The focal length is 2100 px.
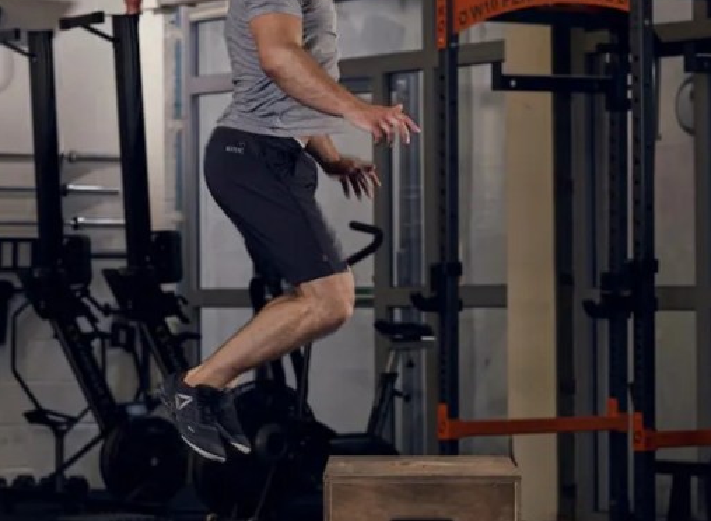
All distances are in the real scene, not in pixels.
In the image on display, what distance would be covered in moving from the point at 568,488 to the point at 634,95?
2.35m

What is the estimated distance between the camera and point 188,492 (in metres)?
9.96

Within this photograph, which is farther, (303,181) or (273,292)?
(273,292)

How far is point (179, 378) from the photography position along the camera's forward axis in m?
4.62

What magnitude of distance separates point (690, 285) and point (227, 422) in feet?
12.1

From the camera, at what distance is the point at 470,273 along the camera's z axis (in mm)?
8871

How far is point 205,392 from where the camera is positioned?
4.57 meters

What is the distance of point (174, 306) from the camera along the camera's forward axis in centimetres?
863

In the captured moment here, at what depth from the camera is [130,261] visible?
341 inches

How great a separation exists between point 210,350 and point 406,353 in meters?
1.94

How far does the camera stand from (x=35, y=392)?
33.0 ft

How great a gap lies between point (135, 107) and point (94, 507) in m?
1.72

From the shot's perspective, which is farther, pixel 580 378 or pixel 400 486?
pixel 580 378

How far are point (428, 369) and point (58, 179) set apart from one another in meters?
1.78

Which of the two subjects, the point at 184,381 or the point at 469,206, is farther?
the point at 469,206

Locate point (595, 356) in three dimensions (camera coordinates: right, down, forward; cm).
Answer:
(95, 38, 837)

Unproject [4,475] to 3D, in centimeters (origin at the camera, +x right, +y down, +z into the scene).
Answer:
(-166, 102, 992)

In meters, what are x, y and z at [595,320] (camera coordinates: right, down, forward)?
(0.95, 0.24, 8.33)

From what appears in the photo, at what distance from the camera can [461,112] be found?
8.93 meters

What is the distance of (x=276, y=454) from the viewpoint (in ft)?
25.3

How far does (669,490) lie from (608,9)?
77.7 inches
